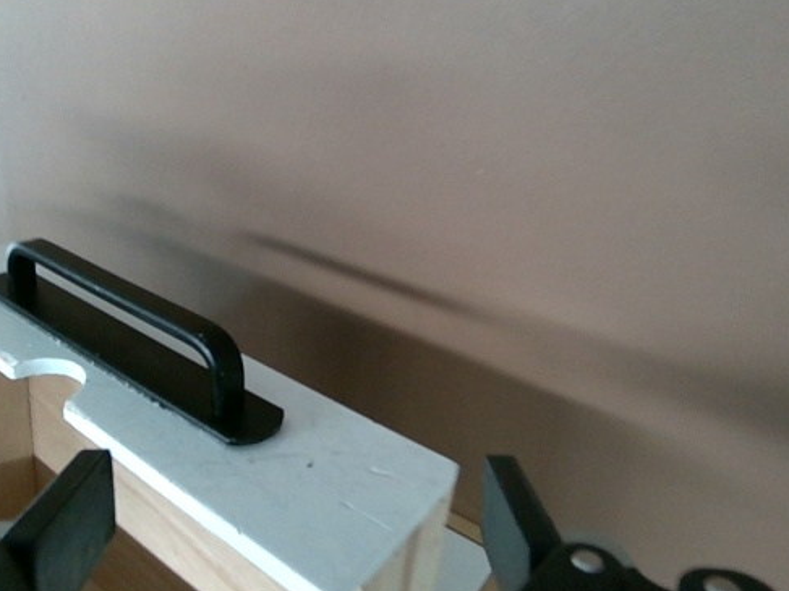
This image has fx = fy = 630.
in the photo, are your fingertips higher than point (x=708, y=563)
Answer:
Yes
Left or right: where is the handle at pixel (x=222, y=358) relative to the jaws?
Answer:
Left
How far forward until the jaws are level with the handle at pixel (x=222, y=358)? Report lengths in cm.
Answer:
8.2 centimetres
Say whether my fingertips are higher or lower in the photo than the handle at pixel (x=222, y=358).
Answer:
Lower
